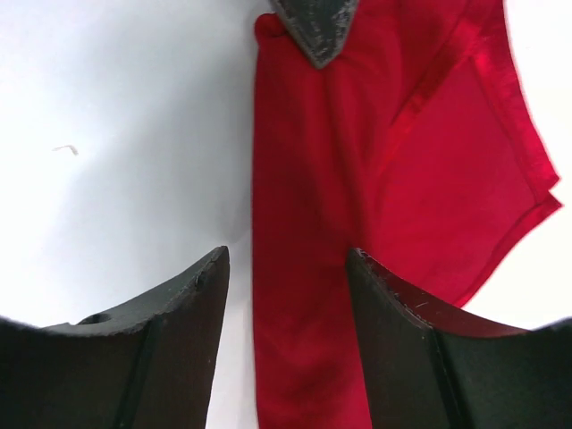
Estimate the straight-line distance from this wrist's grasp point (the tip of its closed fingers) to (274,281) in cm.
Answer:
1.5

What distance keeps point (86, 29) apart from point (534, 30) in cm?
22.0

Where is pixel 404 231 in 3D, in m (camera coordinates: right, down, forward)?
(0.061, 0.008, 0.186)

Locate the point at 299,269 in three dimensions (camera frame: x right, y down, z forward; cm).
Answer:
(0.4, 2.3, 15.5)

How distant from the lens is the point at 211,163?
149mm

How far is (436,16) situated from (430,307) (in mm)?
131

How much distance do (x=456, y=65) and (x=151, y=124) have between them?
0.466 ft

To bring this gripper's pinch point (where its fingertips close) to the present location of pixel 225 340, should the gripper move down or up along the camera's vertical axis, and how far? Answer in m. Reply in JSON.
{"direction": "down", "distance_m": 0.044}

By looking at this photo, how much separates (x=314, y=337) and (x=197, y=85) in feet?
0.394

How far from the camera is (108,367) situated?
5.3 cm

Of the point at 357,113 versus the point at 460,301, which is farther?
the point at 460,301

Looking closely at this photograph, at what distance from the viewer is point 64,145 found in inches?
5.10

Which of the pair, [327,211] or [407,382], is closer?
[407,382]

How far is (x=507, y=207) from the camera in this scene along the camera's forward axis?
21.0cm

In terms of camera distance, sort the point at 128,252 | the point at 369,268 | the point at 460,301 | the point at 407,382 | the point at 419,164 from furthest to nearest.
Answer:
the point at 460,301, the point at 419,164, the point at 128,252, the point at 369,268, the point at 407,382

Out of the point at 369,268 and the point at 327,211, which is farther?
the point at 327,211

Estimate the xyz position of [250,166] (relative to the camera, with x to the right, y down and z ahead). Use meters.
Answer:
(-0.017, -0.022, 0.155)

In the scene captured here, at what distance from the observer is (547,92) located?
20.3 centimetres

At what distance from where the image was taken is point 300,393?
0.168m

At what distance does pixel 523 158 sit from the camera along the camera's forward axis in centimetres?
20.4

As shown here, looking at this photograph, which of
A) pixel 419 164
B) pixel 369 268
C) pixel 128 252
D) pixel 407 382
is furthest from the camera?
pixel 419 164

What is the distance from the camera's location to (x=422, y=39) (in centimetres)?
15.3

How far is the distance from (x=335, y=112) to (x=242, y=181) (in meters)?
0.050

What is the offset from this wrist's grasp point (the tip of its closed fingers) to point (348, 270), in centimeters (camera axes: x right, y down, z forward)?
(2.6, 0.6, 0.1)

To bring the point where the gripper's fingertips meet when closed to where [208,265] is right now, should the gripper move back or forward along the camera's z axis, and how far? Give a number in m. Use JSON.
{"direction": "back", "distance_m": 0.029}

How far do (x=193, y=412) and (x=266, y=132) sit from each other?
0.333 ft

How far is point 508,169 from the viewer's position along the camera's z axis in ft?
0.664
